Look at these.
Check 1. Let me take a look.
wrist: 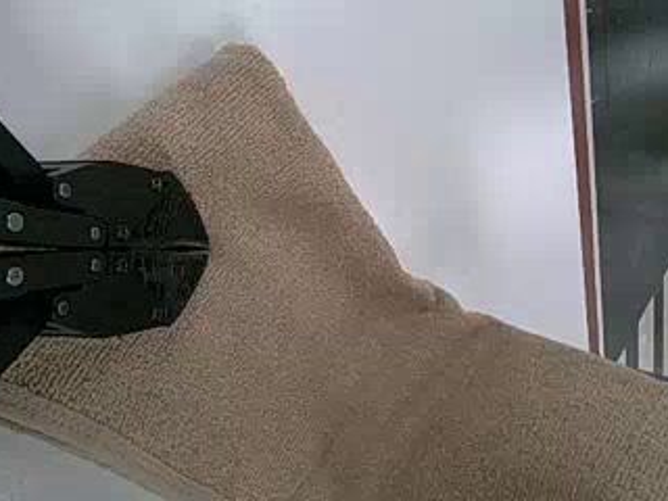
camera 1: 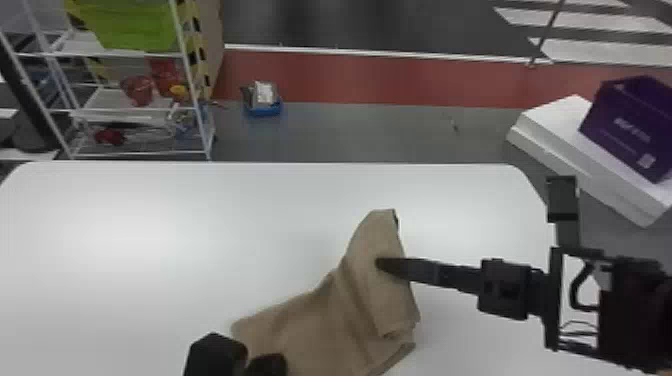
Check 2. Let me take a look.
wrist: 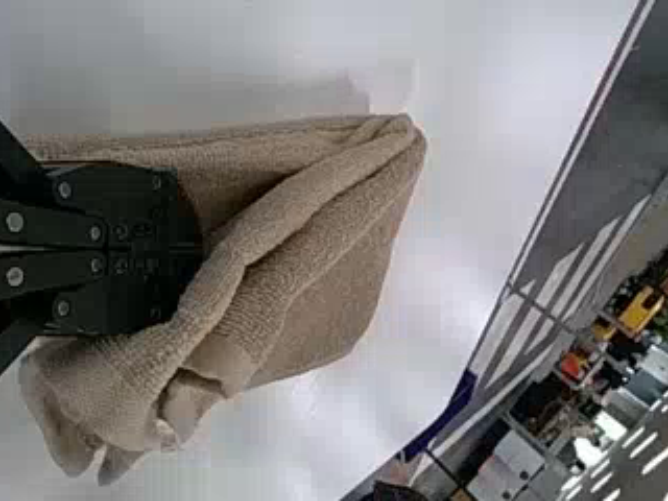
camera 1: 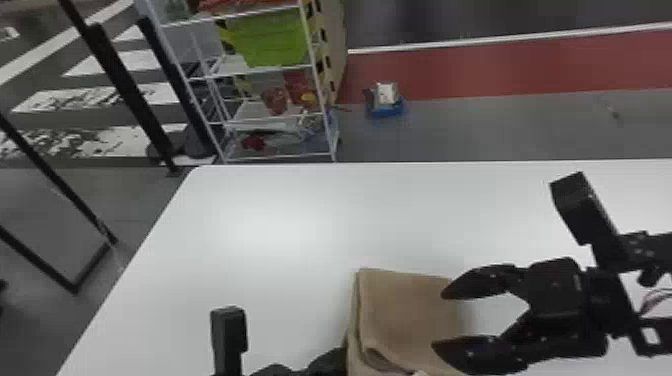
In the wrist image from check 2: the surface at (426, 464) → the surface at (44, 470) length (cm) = 673.0
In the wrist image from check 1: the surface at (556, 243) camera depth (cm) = 46.1
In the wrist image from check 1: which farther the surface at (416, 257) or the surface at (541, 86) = surface at (541, 86)
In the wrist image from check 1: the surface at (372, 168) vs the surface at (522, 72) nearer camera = surface at (372, 168)
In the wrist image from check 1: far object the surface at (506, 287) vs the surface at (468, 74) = surface at (506, 287)
